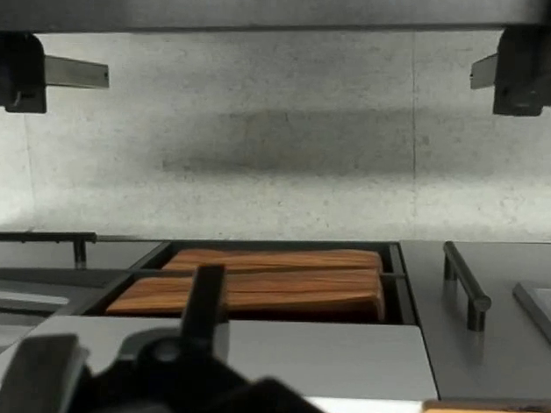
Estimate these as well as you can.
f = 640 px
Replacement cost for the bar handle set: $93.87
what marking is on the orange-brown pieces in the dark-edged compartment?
dark wood-grain streaks

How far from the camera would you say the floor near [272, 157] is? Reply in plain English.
Looks like 1020 mm.

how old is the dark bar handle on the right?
Can't tell its age from the photo.

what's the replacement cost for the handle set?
The handle set costs $93.87 to replace.

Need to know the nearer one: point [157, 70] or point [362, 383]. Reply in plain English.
Going with point [362, 383].

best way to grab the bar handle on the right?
Close the jaws across the bar near its middle, keeping clear of the mounting posts.

